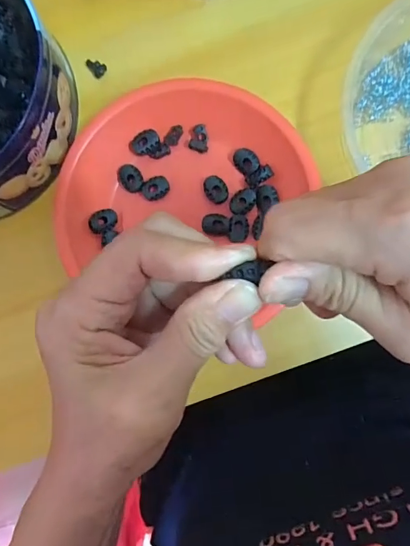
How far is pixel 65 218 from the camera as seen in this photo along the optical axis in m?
0.318

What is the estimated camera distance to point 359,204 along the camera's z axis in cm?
14.0

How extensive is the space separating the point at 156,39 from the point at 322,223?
0.937 ft

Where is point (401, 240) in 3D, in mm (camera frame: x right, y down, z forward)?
(62, -10, 132)

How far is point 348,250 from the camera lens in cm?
13.9

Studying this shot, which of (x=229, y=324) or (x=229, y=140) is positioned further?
(x=229, y=140)

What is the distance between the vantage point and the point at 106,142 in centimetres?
32.5

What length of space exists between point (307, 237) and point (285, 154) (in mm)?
190

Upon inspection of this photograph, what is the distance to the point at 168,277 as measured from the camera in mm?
157

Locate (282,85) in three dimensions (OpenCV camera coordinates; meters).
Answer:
(0.063, -0.153, 0.339)

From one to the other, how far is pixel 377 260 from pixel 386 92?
0.244 m

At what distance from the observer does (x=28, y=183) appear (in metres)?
0.319

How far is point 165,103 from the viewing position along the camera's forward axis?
1.066ft

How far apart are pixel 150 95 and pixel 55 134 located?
0.078 m

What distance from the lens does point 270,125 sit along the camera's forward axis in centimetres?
31.5

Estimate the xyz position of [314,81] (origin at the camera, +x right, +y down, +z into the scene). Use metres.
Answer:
(0.087, -0.152, 0.332)

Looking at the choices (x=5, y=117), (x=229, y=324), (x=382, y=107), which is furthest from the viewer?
(x=382, y=107)

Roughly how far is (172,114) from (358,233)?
23.4 cm

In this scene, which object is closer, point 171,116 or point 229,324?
point 229,324

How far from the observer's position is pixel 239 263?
162mm

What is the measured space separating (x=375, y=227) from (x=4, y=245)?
36.1 cm

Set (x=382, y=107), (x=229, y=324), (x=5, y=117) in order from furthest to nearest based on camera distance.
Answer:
(x=382, y=107) > (x=5, y=117) > (x=229, y=324)
